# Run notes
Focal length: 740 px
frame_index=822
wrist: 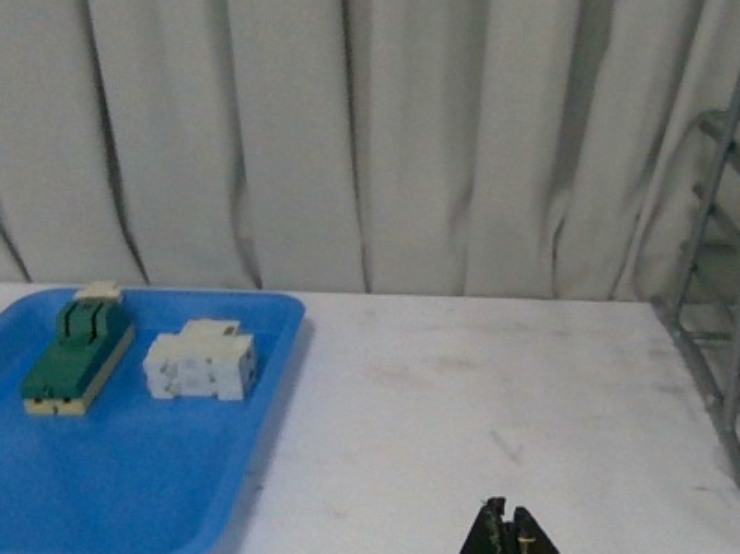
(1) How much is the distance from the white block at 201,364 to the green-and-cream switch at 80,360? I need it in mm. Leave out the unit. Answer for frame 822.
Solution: 101
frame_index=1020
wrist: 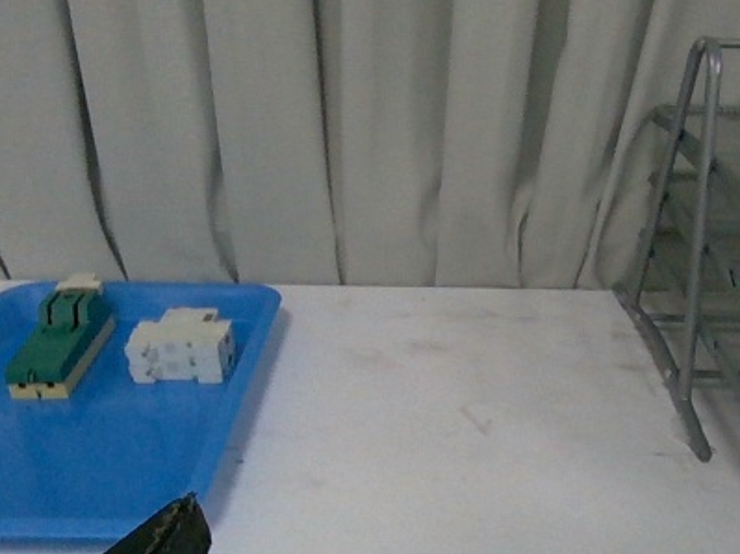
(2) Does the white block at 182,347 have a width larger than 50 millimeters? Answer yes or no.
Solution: yes
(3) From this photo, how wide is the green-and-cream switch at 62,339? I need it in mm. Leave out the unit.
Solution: 55
